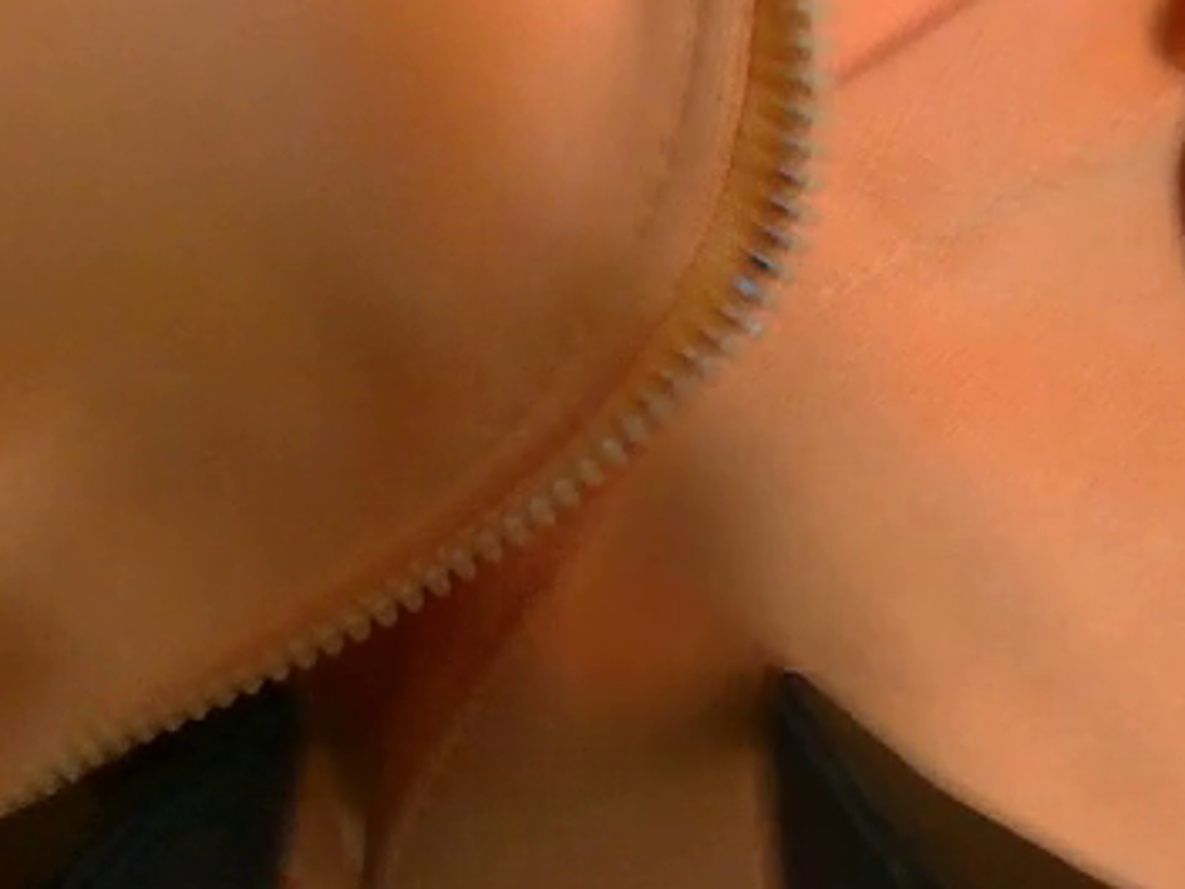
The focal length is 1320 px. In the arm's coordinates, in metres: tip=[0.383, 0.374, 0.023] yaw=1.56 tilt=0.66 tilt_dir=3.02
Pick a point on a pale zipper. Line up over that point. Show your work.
Pale zipper: pixel (772, 143)
Going straight down, the gripper lands at: (527, 696)
Error right in the image ~ 0.024 m
Error up in the image ~ 0.060 m
Image right, in the arm's axes = (cos(yaw), sin(yaw)) = (cos(1.56), sin(1.56)) = (0.011, 1.000)
Image up, in the arm's axes = (-sin(yaw), cos(yaw)) = (-1.000, 0.011)
Move = error right * image right + error up * image up = 0.024 * (0.011, 1.000) + 0.060 * (-1.000, 0.011) = (-0.060, 0.025) m
Goal = tip + move = (0.383, 0.374) + (-0.060, 0.025) = (0.323, 0.399) m
Length of the move = sqrt((-0.060)**2 + 0.025**2) = 0.065 m
Lined up already (within 0.02 m)? 0.065 >= 0.02, so no
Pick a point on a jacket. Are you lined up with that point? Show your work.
Jacket: pixel (159, 227)
Going straight down, the gripper lands at: (527, 696)
Error right in the image ~ -0.038 m
Error up in the image ~ 0.052 m
Image right, in the arm's axes = (cos(yaw), sin(yaw)) = (cos(1.56), sin(1.56)) = (0.011, 1.000)
Image up, in the arm's axes = (-sin(yaw), cos(yaw)) = (-1.000, 0.011)
Move = error right * image right + error up * image up = -0.038 * (0.011, 1.000) + 0.052 * (-1.000, 0.011) = (-0.052, -0.037) m
Goal = tip + move = (0.383, 0.374) + (-0.052, -0.037) = (0.331, 0.337) m
Length of the move = sqrt((-0.052)**2 + (-0.037)**2) = 0.064 m
Lined up (within 0.02 m)? 0.064 >= 0.02, so no
